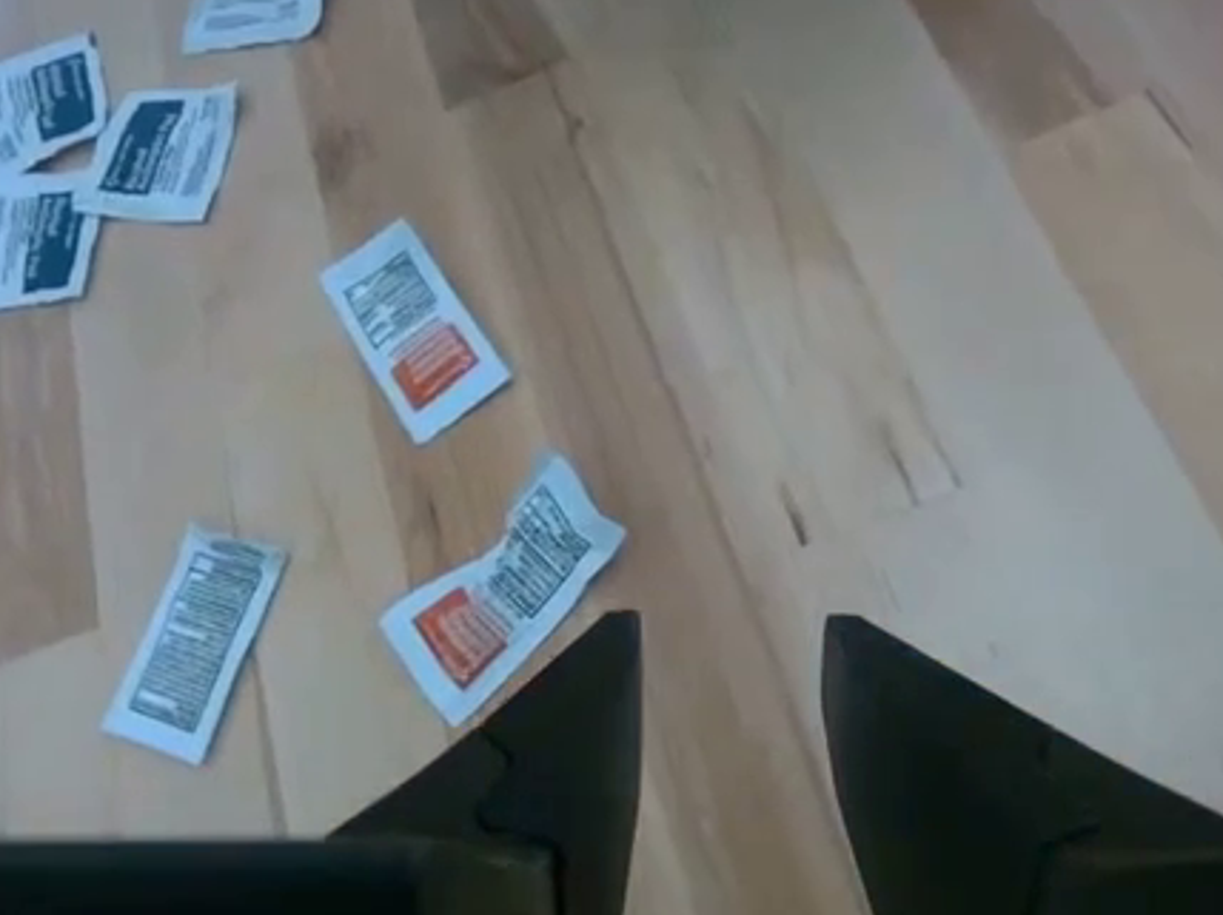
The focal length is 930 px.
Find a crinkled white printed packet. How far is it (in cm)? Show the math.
Location: (172, 696)
Endpoints: (152, 744), (238, 539)
Size in the image = sqrt((238 - 152)**2 + (744 - 539)**2) = 222 px
Actual size ~ 5.5 cm
Distance = focal length * actual size / size in the image = 930 * 5.5 / 222 = 23.0 cm
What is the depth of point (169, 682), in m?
0.235
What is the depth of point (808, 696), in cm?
20.0
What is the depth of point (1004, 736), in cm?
7.3
